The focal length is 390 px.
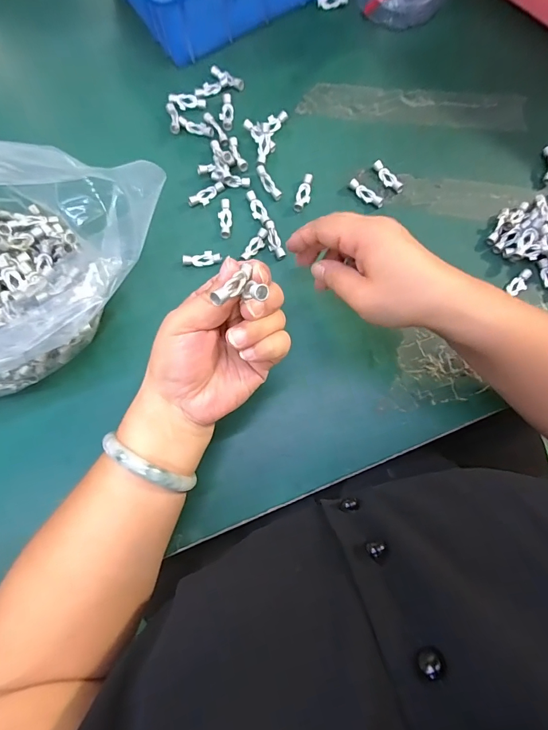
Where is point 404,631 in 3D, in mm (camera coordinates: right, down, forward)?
(52, 107, 155)

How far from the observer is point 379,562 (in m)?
0.182

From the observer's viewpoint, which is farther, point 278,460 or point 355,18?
point 355,18

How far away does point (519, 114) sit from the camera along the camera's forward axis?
394 mm

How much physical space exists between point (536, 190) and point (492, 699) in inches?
16.18

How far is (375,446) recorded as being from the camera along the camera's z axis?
0.318 meters

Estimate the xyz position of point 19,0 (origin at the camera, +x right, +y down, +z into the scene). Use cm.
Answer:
(-28.9, -41.4, 43.8)

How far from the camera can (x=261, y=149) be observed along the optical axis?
0.380 metres

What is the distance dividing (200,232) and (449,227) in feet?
0.782

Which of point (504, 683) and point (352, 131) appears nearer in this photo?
point (504, 683)

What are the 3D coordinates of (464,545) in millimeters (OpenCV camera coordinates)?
(89, 84, 181)

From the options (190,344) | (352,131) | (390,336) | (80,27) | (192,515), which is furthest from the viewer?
(80,27)

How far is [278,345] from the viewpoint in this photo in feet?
0.796

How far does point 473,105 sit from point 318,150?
0.171m

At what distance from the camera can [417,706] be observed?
13.9cm

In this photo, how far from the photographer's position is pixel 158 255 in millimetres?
357

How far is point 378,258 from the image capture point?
24.5cm

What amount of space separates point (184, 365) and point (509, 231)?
1.061 ft

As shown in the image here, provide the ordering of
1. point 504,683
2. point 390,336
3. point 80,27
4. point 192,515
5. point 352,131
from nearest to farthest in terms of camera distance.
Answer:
point 504,683 → point 192,515 → point 390,336 → point 352,131 → point 80,27

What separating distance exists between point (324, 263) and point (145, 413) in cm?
16.6

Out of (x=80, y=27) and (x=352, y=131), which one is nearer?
(x=352, y=131)

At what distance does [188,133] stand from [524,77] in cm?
35.2

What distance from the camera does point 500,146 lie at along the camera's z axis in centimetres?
38.8
